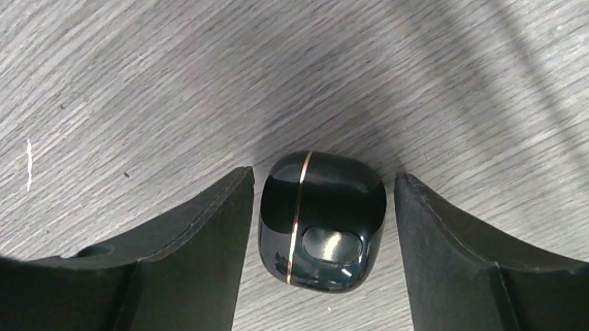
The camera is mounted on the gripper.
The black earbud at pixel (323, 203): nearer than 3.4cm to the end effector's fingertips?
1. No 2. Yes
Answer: 2
